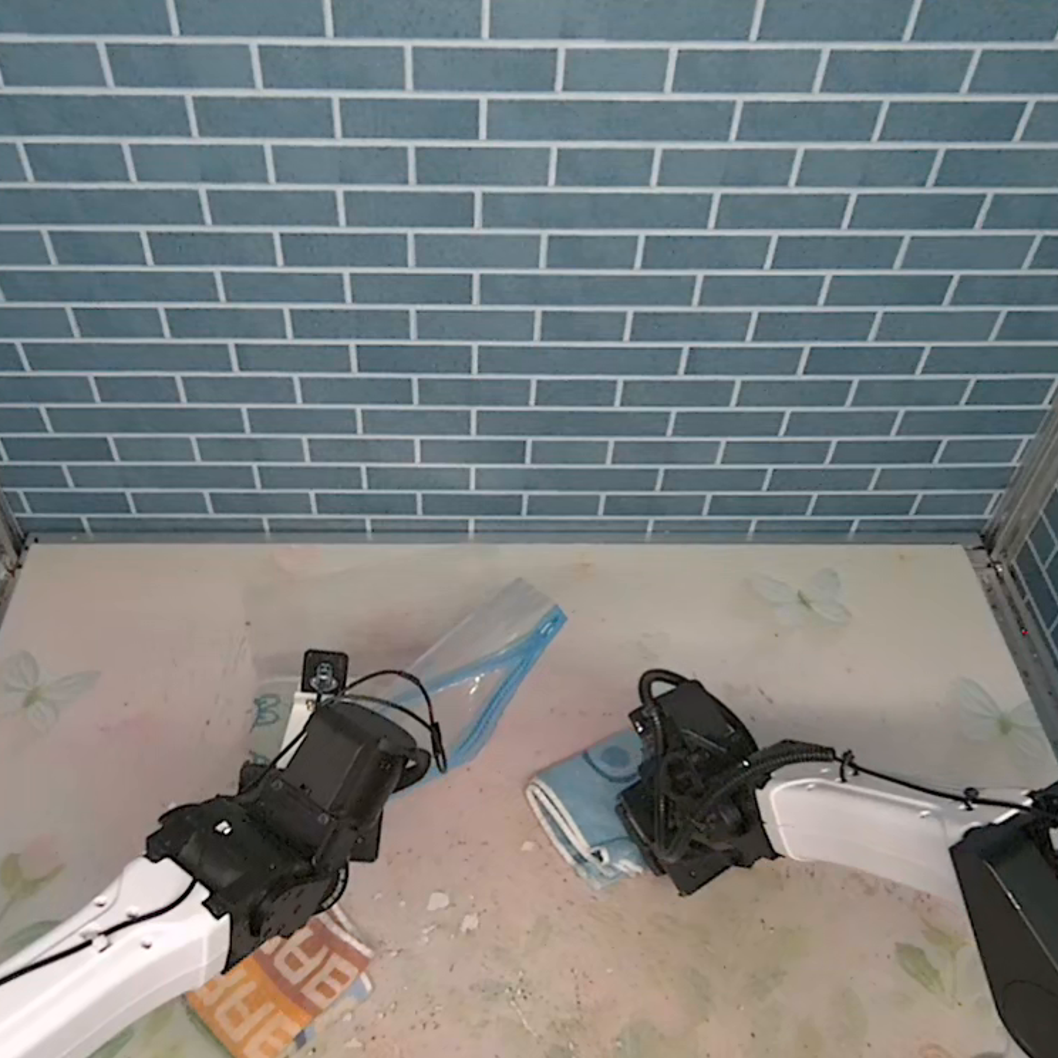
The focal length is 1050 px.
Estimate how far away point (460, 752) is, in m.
0.836
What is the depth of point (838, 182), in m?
0.937
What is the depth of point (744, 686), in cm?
110.0
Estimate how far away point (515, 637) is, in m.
0.833
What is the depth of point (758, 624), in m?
1.167
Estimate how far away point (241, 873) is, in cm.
55.6
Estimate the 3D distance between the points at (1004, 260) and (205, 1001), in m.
0.994
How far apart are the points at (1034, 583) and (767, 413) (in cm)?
40.3
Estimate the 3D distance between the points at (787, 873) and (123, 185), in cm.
86.9
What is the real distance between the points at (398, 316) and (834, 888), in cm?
68.6
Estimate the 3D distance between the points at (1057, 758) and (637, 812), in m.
0.500
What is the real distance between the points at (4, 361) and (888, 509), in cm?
100.5
